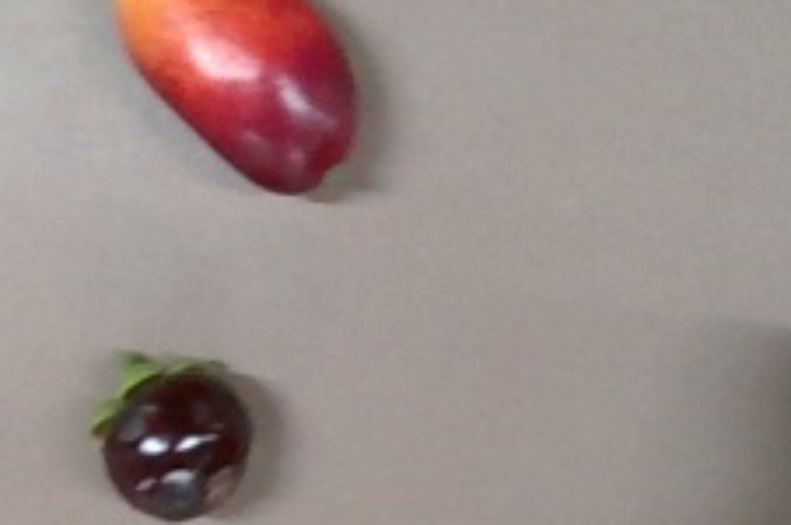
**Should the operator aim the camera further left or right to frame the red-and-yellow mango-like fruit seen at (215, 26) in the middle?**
left

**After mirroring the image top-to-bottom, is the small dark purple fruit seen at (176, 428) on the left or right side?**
left

